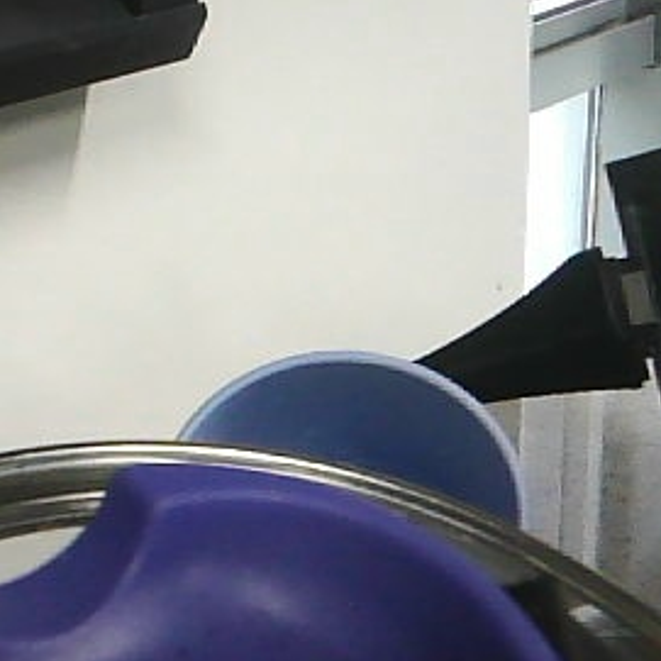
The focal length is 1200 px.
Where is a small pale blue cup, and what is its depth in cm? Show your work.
Pixel: (379, 415)
Edge pixels: (231, 384), (515, 455)
Size in the image = sqrt((515 - 231)^2 + (455 - 384)^2) = 293 px
Actual size ≈ 7.3 cm
Depth = focal length * actual size / size in the image = 1200 * 7.3 / 293 = 29.9 cm
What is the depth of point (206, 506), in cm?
11.7
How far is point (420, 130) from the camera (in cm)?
74.0
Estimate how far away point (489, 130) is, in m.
0.795
